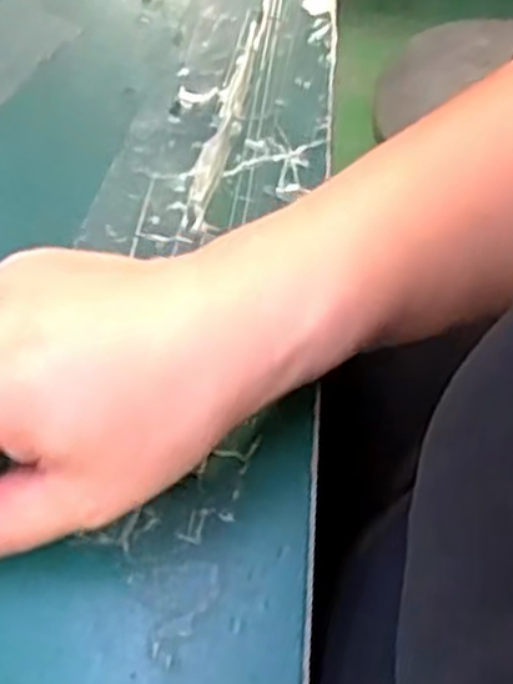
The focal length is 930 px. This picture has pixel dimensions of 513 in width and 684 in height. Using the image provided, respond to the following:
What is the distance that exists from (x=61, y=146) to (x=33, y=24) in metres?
0.071

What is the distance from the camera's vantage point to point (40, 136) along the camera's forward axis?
1.230ft

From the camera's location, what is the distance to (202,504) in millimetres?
309

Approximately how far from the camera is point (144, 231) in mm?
354

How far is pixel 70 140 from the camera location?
1.235 feet

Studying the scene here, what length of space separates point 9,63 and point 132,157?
7.7cm

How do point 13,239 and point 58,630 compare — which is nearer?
point 58,630

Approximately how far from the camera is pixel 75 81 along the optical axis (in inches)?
15.32

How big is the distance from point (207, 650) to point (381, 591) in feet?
0.201

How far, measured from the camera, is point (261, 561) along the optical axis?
0.302m

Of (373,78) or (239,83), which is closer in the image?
(239,83)

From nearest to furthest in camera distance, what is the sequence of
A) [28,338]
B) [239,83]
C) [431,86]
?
[28,338] → [239,83] → [431,86]

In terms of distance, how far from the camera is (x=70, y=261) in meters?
0.278

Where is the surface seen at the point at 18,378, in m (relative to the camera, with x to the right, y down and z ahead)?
(-0.060, 0.009, 0.240)

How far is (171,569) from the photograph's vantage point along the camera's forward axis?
30.1 cm

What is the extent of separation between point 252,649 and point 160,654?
1.08 inches

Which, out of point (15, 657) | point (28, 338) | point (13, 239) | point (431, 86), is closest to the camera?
point (28, 338)

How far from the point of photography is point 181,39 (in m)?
0.398

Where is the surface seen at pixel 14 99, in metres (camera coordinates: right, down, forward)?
(-0.102, -0.102, 0.384)

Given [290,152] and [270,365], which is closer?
[270,365]

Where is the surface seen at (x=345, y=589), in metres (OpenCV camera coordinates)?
(0.032, 0.088, 0.351)

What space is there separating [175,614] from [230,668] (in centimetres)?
2.3

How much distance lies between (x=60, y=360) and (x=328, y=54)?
0.707ft
